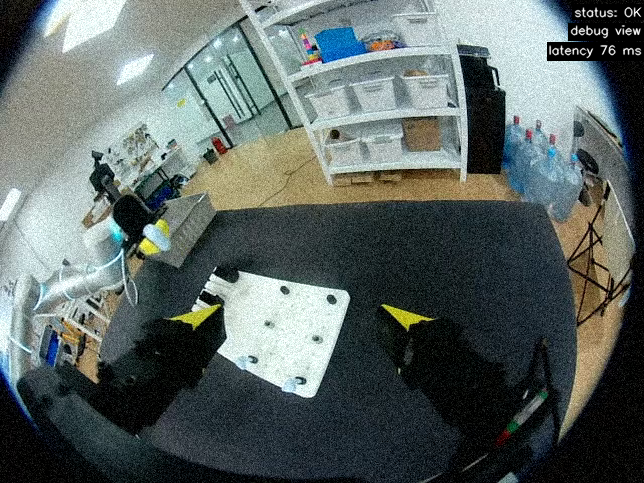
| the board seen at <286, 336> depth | 0.28m |
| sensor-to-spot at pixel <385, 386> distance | 0.19m |
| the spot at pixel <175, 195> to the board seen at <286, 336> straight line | 4.01m |
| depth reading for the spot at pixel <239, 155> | 3.45m |
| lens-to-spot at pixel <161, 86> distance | 3.14m |
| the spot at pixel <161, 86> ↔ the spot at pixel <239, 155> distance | 3.09m |
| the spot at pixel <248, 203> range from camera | 2.16m |
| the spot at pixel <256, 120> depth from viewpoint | 3.24m |
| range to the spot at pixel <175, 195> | 3.34m |
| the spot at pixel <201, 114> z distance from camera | 3.66m |
